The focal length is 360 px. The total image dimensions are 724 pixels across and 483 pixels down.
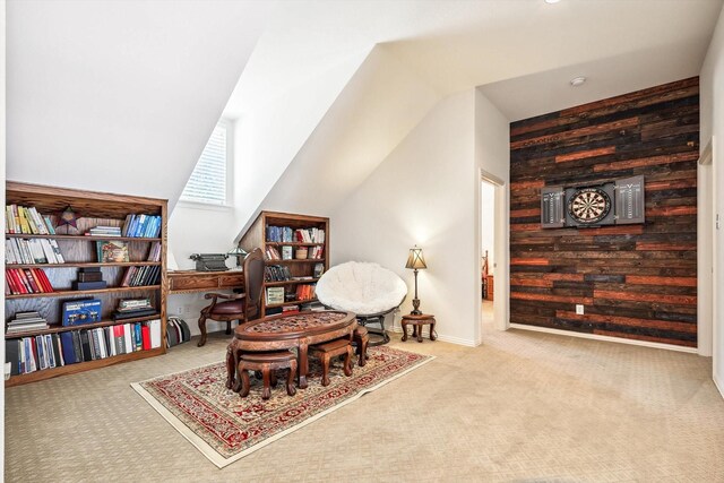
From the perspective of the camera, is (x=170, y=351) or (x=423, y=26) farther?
(x=170, y=351)

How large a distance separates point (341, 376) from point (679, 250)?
150 inches

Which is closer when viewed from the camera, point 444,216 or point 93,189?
point 93,189

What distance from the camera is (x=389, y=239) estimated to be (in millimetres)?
4812

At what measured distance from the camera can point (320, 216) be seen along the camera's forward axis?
5371 mm

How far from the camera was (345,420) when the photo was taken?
7.46 ft

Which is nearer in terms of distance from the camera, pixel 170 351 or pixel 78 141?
pixel 78 141

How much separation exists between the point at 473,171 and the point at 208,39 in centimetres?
287

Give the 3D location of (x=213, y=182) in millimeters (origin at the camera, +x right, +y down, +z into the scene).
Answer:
(-1996, -789, 4805)

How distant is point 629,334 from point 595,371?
137 centimetres

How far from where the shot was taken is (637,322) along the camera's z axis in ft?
13.3

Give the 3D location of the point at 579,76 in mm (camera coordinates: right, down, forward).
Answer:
(2274, -1725, 3738)

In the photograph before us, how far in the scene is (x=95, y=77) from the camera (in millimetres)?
2447

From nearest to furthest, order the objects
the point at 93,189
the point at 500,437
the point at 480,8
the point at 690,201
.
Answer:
1. the point at 500,437
2. the point at 480,8
3. the point at 93,189
4. the point at 690,201

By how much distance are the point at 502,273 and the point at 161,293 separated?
413 cm

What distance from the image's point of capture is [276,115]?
4238 millimetres

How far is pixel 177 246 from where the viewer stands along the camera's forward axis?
14.3ft

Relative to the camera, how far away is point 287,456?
1892mm

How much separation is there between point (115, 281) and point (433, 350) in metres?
3.40

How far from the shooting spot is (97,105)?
262 cm

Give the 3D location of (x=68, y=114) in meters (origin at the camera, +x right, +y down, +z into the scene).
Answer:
(-2.12, -0.92, 2.59)

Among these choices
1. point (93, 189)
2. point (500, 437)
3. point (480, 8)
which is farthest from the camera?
point (93, 189)

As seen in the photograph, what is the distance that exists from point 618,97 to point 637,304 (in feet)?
7.91
